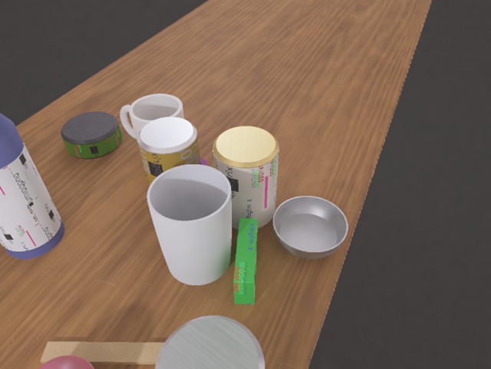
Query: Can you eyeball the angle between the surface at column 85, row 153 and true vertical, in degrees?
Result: 0
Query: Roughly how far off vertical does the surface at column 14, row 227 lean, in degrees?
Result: 0
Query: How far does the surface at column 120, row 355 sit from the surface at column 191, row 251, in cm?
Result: 11.7
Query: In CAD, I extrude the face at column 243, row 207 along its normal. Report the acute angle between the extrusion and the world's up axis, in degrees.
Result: 90
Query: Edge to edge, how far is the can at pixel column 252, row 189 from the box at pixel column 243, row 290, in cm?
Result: 1.3
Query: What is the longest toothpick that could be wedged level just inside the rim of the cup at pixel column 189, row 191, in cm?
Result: 7.7
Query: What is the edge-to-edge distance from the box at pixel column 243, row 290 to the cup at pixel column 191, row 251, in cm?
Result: 0.7
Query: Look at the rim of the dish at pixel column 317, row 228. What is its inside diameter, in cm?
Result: 8.5
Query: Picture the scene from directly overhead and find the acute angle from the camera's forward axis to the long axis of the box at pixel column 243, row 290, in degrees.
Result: 4
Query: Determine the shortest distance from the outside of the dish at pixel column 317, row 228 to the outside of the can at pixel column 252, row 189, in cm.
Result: 0.6
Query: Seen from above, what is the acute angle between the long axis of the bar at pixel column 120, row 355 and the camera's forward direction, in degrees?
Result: 89
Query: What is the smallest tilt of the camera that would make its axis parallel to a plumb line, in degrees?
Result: 47
